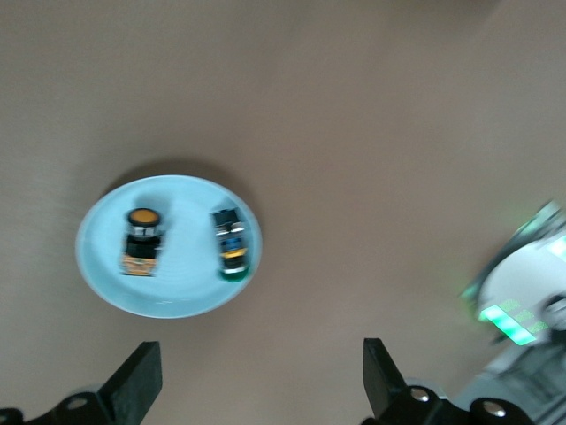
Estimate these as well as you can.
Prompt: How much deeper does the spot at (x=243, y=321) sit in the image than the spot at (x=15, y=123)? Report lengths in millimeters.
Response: 181 mm.

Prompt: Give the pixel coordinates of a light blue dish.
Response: (x=167, y=246)

